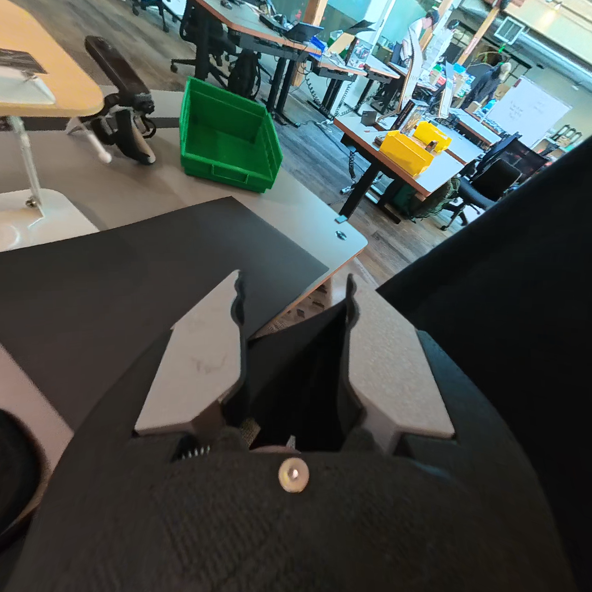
Depth ordering question: point (135, 287) in front of point (275, 222) relative to the camera? Yes.
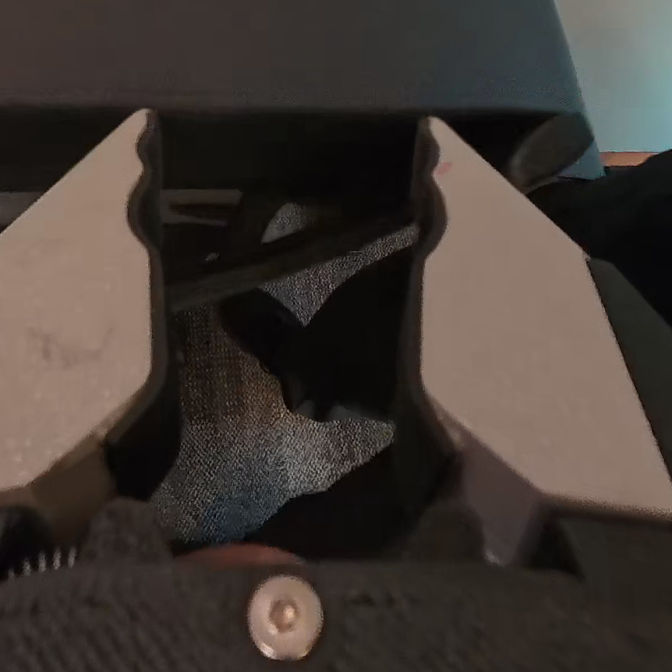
Depth ordering question: point (571, 315) in front of point (210, 338) relative to the camera? Yes.
